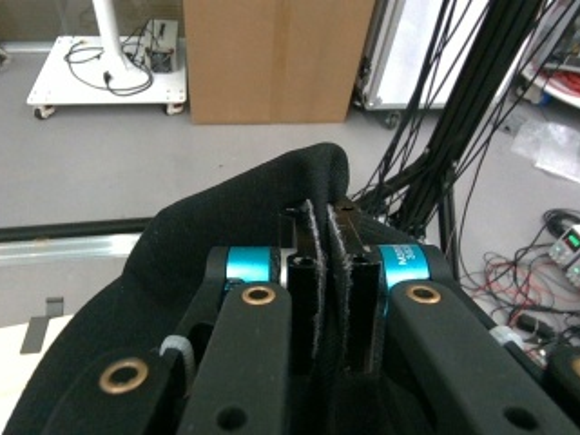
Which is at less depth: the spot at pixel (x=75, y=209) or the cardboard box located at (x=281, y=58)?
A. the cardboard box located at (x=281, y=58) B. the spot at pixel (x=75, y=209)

B

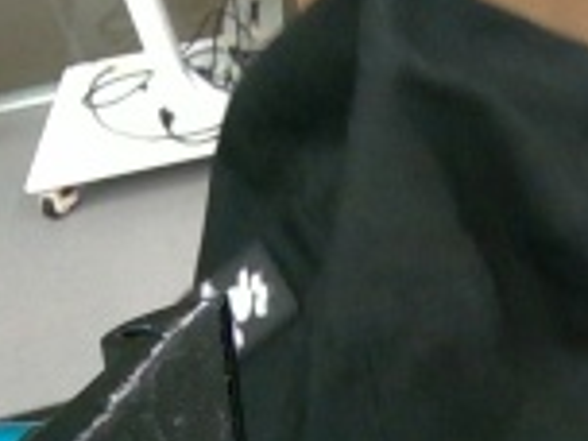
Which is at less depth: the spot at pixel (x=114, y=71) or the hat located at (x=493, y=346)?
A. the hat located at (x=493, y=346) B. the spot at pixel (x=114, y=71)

A

